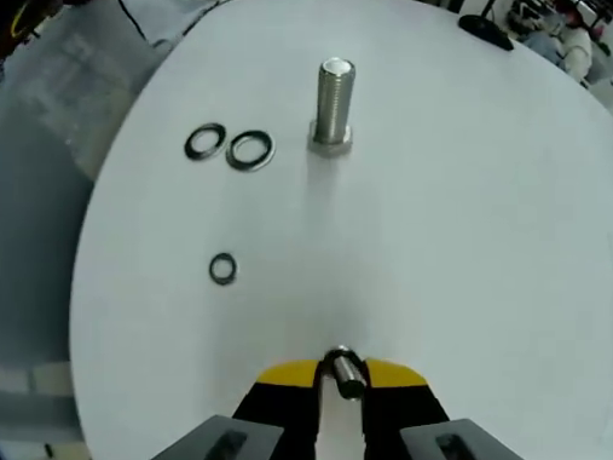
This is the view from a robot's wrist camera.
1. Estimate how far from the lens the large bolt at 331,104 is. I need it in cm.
Estimated at 13 centimeters.
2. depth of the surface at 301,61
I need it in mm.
It's 210 millimeters away.
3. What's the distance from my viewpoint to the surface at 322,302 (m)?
Close to 0.14 meters.
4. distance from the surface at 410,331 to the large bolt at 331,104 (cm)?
roughly 14 centimeters
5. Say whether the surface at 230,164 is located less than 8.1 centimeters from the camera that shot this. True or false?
false
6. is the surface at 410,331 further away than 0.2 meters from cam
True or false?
false
